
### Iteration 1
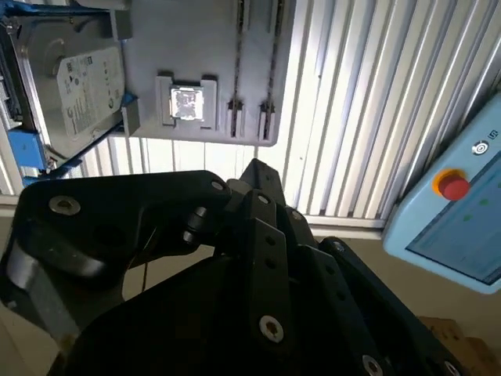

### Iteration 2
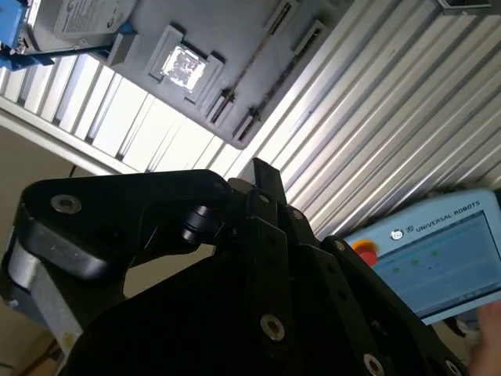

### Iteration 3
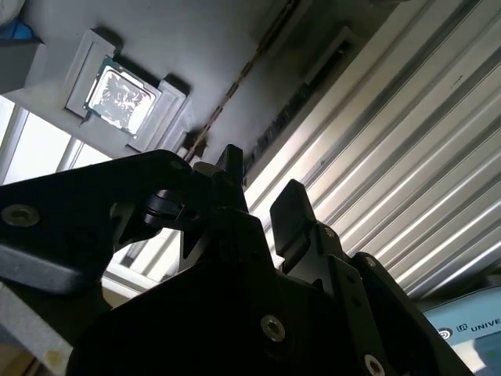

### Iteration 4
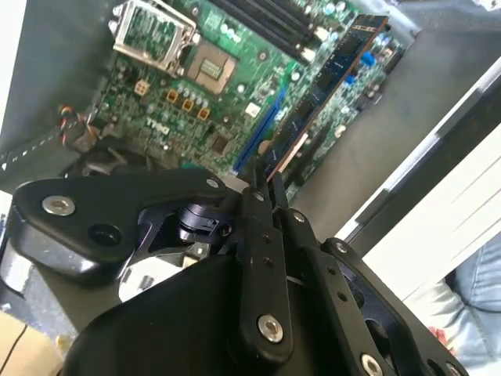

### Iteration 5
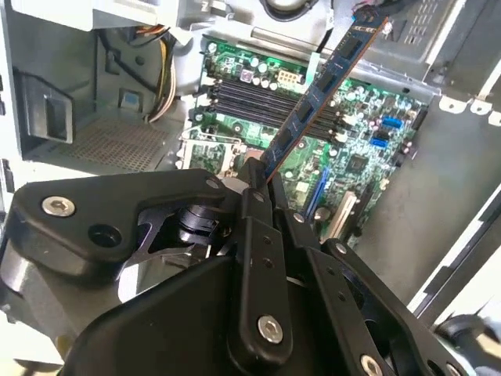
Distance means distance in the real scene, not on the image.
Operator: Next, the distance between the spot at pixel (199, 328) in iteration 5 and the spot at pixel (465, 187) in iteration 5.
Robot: Around 284 millimetres
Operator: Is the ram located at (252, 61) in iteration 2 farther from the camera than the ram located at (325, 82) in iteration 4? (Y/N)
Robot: Y
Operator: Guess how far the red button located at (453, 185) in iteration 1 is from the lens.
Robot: Around 346 millimetres
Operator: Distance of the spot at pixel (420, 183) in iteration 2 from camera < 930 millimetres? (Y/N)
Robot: Y
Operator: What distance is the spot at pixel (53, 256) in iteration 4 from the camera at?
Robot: Around 64 millimetres
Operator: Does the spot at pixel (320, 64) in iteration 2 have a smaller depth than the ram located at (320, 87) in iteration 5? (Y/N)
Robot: N
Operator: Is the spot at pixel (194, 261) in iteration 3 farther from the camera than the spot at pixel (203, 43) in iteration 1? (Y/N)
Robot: N
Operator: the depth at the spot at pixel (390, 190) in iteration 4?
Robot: Around 208 millimetres
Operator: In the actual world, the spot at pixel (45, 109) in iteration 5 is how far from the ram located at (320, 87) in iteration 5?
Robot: Around 169 millimetres
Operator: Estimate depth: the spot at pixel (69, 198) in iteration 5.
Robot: Around 72 millimetres
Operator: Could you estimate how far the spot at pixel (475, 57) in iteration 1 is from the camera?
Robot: Around 328 millimetres
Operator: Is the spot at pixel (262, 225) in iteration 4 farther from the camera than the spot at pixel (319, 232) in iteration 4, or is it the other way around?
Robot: The spot at pixel (319, 232) in iteration 4
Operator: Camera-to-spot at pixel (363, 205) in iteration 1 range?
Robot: Around 420 millimetres
